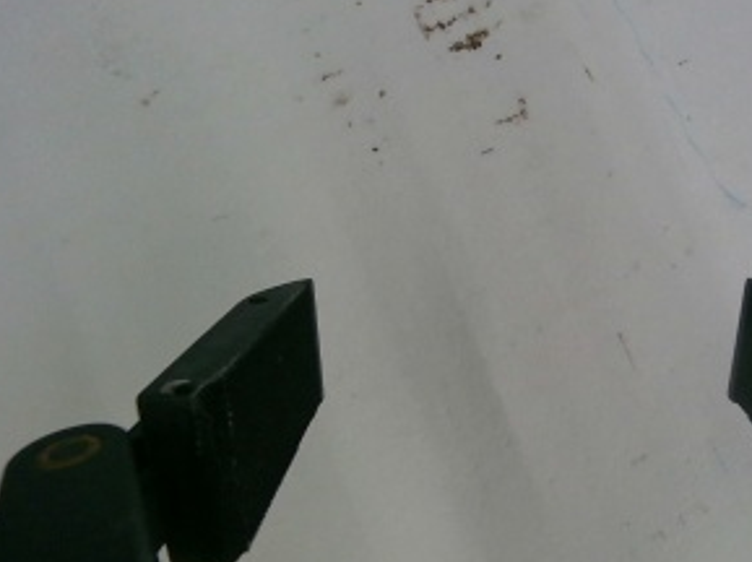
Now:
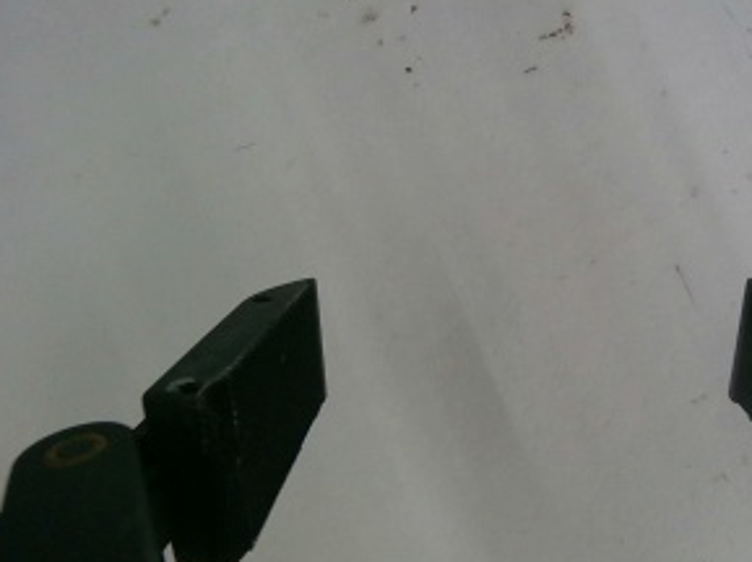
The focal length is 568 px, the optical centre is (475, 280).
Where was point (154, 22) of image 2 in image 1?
[144, 102]
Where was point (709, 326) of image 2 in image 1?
[649, 391]
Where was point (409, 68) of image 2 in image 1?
[376, 148]
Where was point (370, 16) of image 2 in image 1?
[342, 100]
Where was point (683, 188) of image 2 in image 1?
[626, 262]
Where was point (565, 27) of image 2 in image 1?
[520, 113]
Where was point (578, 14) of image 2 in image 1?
[533, 101]
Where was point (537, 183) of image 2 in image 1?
[490, 255]
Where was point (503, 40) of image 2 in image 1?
[463, 124]
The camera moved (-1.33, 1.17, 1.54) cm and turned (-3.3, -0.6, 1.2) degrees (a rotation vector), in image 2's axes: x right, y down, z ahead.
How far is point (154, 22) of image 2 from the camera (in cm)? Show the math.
Same point in image 1: (144, 102)
Lens distortion: small
Corrected for the turn = (144, 102) rotated by (3.3, 0.6, -1.2) degrees = (141, 74)
Shift in y = 74 - 22 = 52 px
Pixels from centre = 74 - 280 = -206 px
Depth = (focal length × move down - pixels from centre × move ahead) / shift = (568 × 1.17 - (-206) × 1.54) / 52 = (664.56 - (-317.24)) / 52 = 981.8 / 52 = 18.9 cm
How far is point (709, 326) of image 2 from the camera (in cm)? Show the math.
Same point in image 1: (649, 391)
Lens distortion: small
Corrected for the turn = (649, 391) rotated by (3.3, 0.6, -1.2) degrees = (656, 354)
Shift in x = 656 - 709 = -53 px
Pixels from centre = 656 - 475 = 181 px
Depth = (focal length × move right - pixels from centre × move ahead) / shift = (568 × (-1.33) - 181 × 1.54) / (-53) = (-755.44 - 278.74) / (-53) = -1034.18 / (-53) = 19.5 cm
